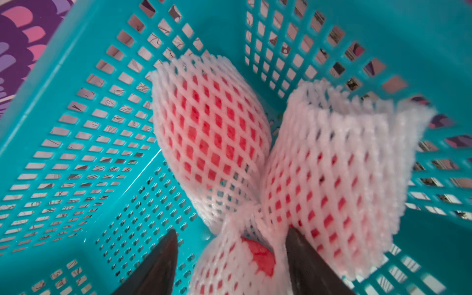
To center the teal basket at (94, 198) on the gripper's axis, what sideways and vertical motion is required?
146 millimetres to the left, 37 millimetres down

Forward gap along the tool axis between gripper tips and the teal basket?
69 millimetres

